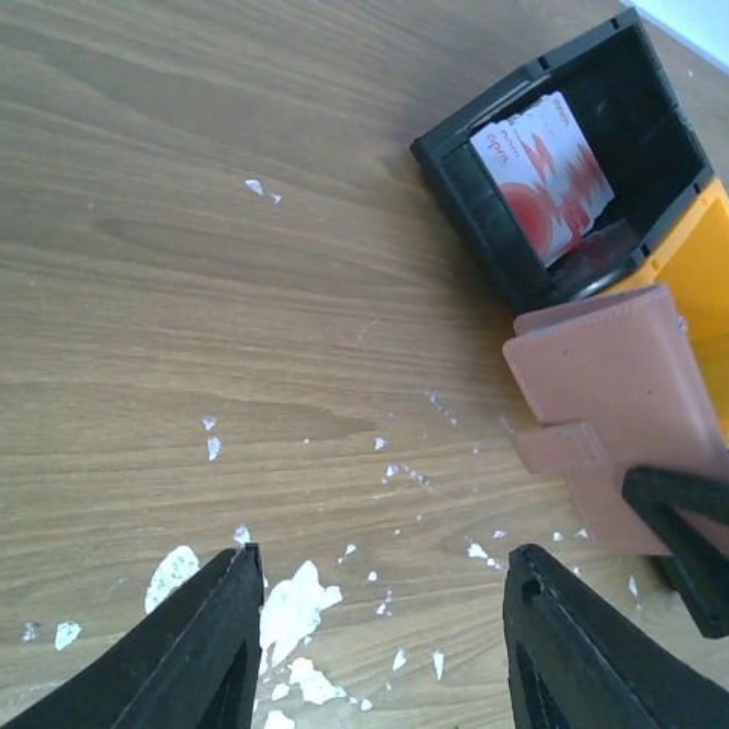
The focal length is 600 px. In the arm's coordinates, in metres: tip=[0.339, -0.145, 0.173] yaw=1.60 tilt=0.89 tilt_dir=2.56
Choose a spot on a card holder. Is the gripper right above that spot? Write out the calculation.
Card holder: pixel (603, 365)
Going straight down, the gripper lands at: (136, 548)
Error right in the image ≈ 0.138 m
Error up in the image ≈ 0.066 m
Image right, in the arm's axes = (cos(yaw), sin(yaw)) = (cos(1.60), sin(1.60)) = (-0.029, 1.000)
Image up, in the arm's axes = (-sin(yaw), cos(yaw)) = (-1.000, -0.029)
Move = error right × image right + error up × image up = 0.138 × (-0.029, 1.000) + 0.066 × (-1.000, -0.029) = (-0.070, 0.136) m
Target = tip + move = (0.339, -0.145) + (-0.070, 0.136) = (0.269, -0.009) m
Distance to move = √((-0.070)² + 0.136²) = 0.153 m
Lined up (within 0.02 m)? 0.153 ≥ 0.02, so no
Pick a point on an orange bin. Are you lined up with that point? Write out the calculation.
Orange bin: pixel (708, 266)
Going straight down, the gripper lands at: (136, 548)
Error right in the image ≈ 0.354 m
Error up in the image ≈ 0.178 m
Image right, in the arm's axes = (cos(yaw), sin(yaw)) = (cos(1.60), sin(1.60)) = (-0.029, 1.000)
Image up, in the arm's axes = (-sin(yaw), cos(yaw)) = (-1.000, -0.029)
Move = error right × image right + error up × image up = 0.354 × (-0.029, 1.000) + 0.178 × (-1.000, -0.029) = (-0.188, 0.349) m
Target = tip + move = (0.339, -0.145) + (-0.188, 0.349) = (0.151, 0.204) m
Distance to move = √((-0.188)² + 0.349²) = 0.396 m
Lined up (within 0.02 m)? 0.396 ≥ 0.02, so no
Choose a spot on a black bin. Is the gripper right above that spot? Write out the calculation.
Black bin: pixel (611, 79)
Going straight down, the gripper lands at: (136, 548)
Error right in the image ≈ 0.262 m
Error up in the image ≈ 0.288 m
Image right, in the arm's axes = (cos(yaw), sin(yaw)) = (cos(1.60), sin(1.60)) = (-0.029, 1.000)
Image up, in the arm's axes = (-sin(yaw), cos(yaw)) = (-1.000, -0.029)
Move = error right × image right + error up × image up = 0.262 × (-0.029, 1.000) + 0.288 × (-1.000, -0.029) = (-0.296, 0.254) m
Target = tip + move = (0.339, -0.145) + (-0.296, 0.254) = (0.043, 0.109) m
Distance to move = √((-0.296)² + 0.254²) = 0.390 m
Lined up (within 0.02 m)? 0.390 ≥ 0.02, so no
